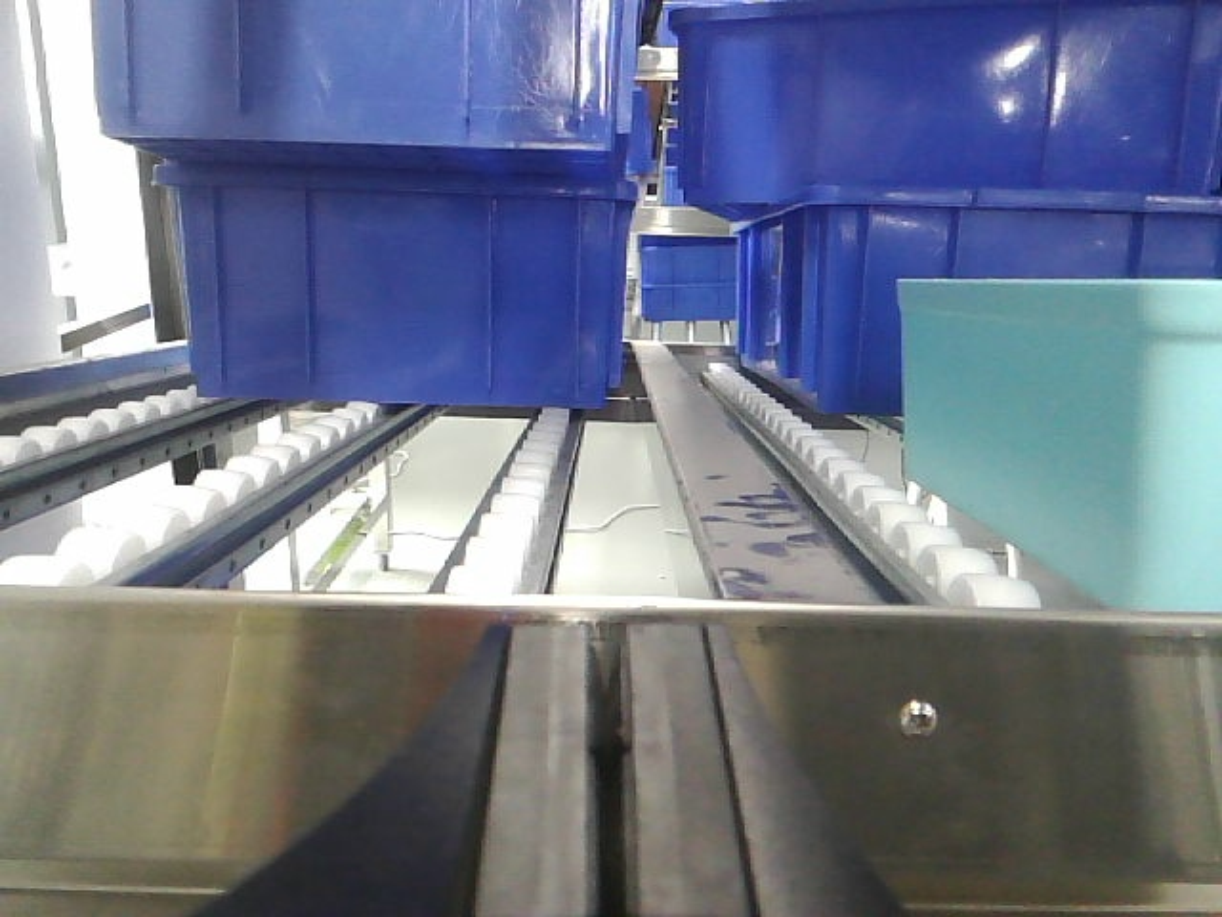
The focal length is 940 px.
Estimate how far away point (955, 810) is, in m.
0.220
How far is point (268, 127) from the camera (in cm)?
60.2
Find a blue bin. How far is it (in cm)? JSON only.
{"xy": [340, 285], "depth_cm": 70.5}
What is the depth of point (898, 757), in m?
0.222
